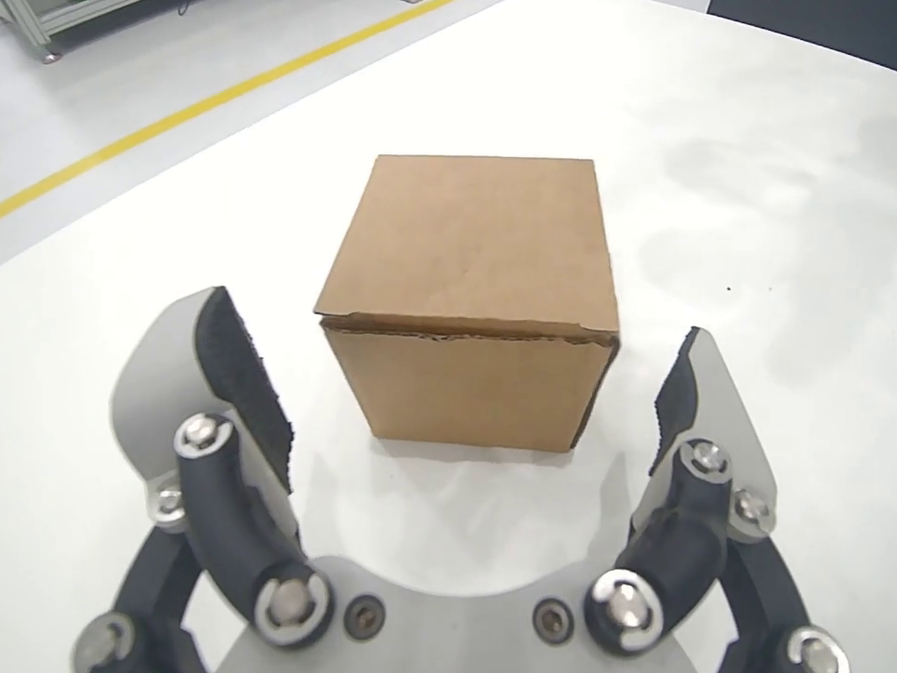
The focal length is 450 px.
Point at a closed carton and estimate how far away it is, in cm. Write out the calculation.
Pixel: (473, 306)
Endpoints: (318, 299), (617, 307)
Size in the image = √((617 - 318)² + (307 - 299)²) = 299 px
Real size ≈ 8.3 cm
Distance from the camera = focal length · real size / size in the image = 450 · 8.3 / 299 = 12.5 cm
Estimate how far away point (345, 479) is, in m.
0.18
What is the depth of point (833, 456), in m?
0.17
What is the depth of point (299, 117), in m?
0.34
